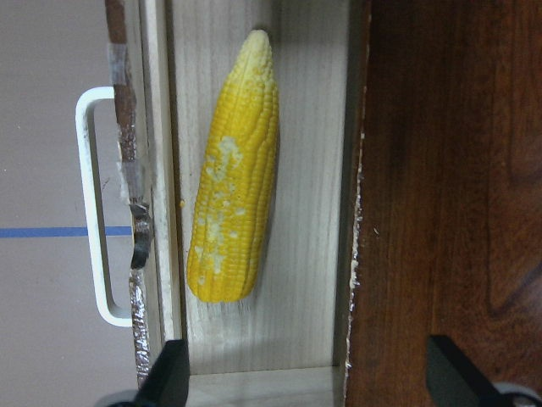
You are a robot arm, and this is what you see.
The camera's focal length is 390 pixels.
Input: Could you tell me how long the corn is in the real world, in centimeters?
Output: 18.3 centimetres
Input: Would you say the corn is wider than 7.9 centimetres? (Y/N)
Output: N
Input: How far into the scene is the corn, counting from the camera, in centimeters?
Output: 25.1 centimetres
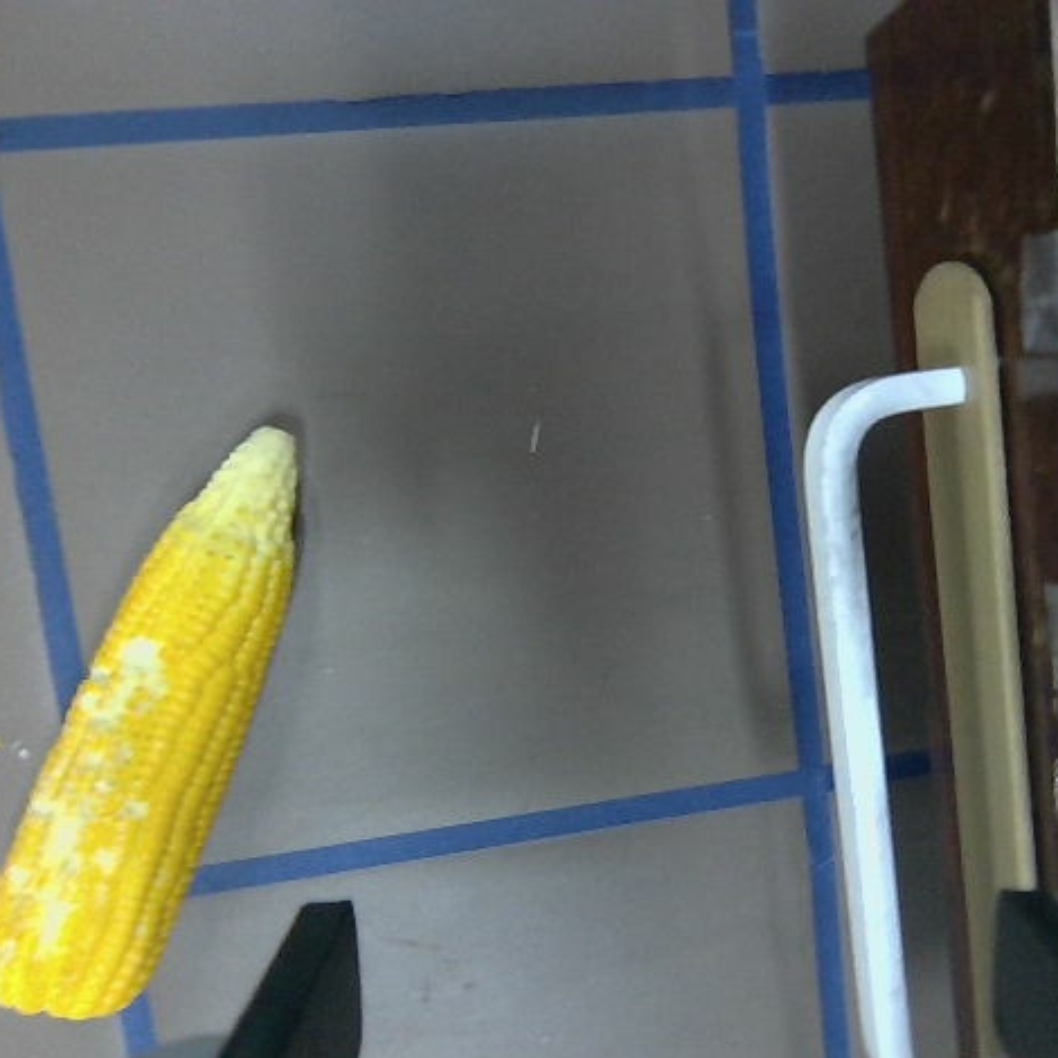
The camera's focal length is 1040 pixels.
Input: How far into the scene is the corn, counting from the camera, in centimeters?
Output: 29.2 centimetres
